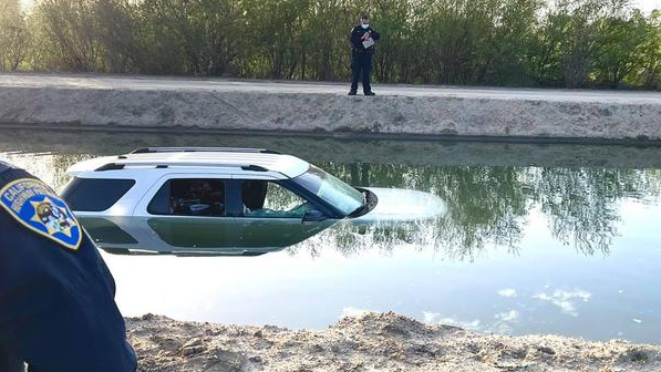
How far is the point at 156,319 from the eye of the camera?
578 centimetres

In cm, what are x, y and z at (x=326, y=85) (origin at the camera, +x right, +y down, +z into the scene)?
(-17, -395, 2535)

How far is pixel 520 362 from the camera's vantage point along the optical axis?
4906 mm

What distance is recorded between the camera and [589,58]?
1073 inches

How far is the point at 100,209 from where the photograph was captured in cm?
796

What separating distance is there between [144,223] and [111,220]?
410mm

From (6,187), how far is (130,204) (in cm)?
684

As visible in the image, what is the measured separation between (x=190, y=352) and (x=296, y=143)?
13.8 meters

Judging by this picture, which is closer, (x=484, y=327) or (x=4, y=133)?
(x=484, y=327)

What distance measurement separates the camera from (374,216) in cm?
822

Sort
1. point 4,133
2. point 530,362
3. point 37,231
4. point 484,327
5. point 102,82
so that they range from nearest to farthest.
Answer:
point 37,231
point 530,362
point 484,327
point 4,133
point 102,82

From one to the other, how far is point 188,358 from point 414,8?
24.8 m

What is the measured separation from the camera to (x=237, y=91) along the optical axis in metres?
21.4

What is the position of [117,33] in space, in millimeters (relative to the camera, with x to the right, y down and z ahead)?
(-9272, -6641, 28096)

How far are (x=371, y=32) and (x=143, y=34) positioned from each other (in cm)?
1373

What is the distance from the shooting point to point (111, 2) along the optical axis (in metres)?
28.0

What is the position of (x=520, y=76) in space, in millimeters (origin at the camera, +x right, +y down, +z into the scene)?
(8192, -4691, 27607)

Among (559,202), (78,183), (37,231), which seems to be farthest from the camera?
(559,202)

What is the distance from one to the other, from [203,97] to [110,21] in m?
9.84

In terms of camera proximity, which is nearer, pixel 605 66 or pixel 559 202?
pixel 559 202

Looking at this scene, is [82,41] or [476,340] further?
[82,41]

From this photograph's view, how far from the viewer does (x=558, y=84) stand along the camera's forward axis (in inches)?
1108

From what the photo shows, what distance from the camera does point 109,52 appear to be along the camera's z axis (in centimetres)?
2865
